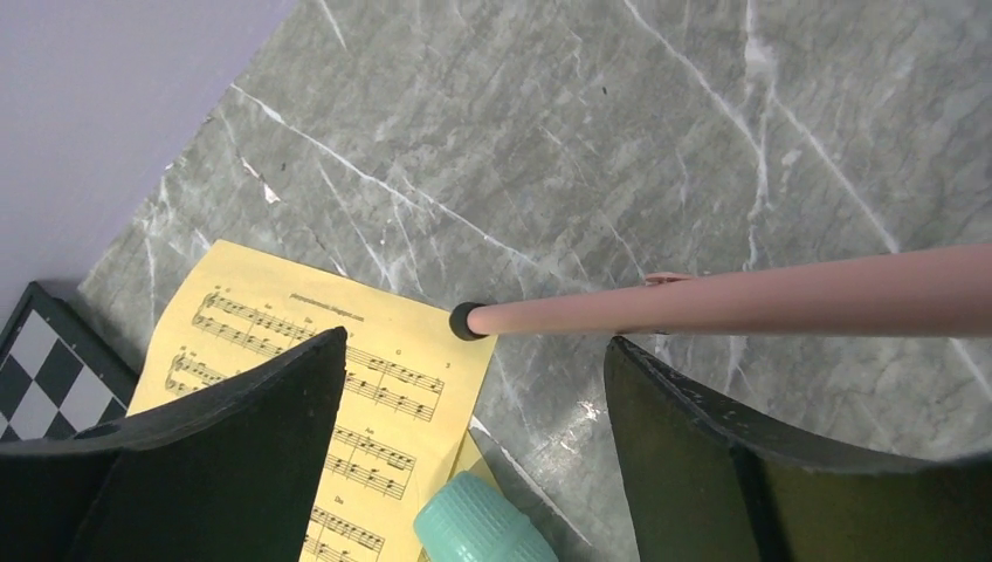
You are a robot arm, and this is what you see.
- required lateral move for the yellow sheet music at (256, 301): left
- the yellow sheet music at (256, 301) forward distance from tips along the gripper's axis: 4.2 inches
